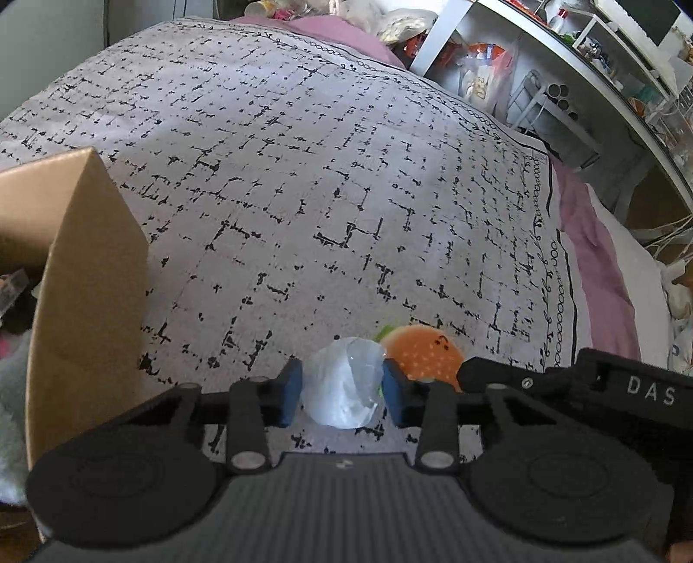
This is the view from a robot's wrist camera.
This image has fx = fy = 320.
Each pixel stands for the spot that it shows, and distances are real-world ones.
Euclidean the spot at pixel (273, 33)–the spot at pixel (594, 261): 597 mm
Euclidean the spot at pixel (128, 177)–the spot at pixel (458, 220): 286 mm
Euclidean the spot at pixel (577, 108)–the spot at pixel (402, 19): 575 mm
